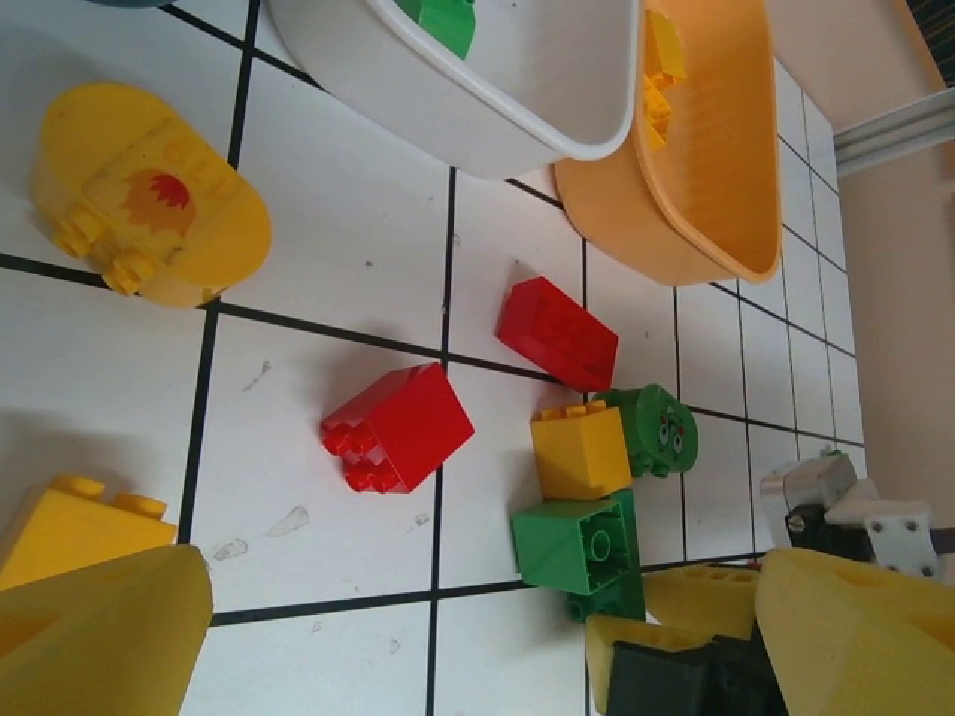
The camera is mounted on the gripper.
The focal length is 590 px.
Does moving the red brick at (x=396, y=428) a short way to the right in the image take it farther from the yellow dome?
yes
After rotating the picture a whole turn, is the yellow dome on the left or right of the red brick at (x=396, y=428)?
left
